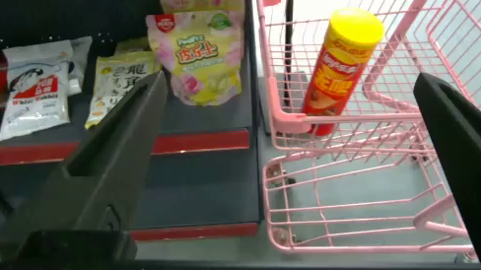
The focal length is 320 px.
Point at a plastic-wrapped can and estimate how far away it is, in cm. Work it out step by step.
Position in the image: (354, 35)
Edge pixels: (318, 57), (362, 71)
Span in the image = sqrt((362 - 318)**2 + (71 - 57)**2) = 46 px
Real span ~ 5.8 cm
Distance = focal length * real span / span in the image = 320 * 5.8 / 46 = 40.3 cm
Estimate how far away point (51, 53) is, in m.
0.738
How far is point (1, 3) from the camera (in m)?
0.726
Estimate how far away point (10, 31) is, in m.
0.782
